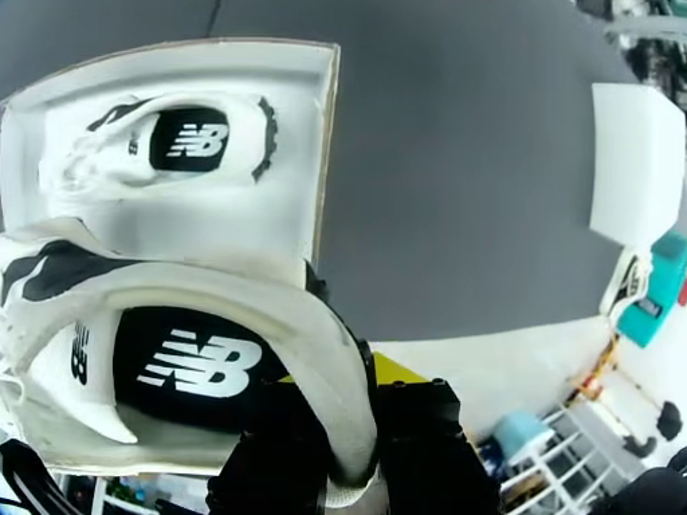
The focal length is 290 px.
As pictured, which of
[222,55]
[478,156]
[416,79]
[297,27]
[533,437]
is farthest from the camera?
[533,437]

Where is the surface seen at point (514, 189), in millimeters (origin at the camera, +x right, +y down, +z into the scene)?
(248, -97, 349)

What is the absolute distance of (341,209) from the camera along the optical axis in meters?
0.311

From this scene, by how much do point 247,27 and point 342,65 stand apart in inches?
4.47

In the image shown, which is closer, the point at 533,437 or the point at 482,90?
the point at 482,90

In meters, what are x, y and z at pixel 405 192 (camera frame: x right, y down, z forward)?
(0.072, -0.076, 0.319)

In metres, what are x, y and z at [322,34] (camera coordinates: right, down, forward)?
(-0.025, -0.233, 0.229)

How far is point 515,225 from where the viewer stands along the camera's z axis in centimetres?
37.4

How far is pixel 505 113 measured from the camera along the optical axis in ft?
0.985

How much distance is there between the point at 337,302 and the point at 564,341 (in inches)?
109.66

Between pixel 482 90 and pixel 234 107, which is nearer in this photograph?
pixel 234 107

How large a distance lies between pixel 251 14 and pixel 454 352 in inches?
71.32

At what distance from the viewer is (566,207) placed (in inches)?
15.23

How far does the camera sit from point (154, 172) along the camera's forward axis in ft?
0.630

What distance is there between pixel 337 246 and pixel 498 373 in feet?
7.205

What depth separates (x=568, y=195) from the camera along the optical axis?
14.86 inches

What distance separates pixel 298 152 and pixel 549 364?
3.007 meters

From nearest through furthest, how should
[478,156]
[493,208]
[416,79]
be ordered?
[416,79], [478,156], [493,208]

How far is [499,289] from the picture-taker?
41.9cm

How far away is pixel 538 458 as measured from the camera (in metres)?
2.087

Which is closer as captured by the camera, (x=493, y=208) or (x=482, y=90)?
(x=482, y=90)

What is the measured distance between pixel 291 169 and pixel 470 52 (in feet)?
0.878

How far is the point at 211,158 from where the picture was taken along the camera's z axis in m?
0.221
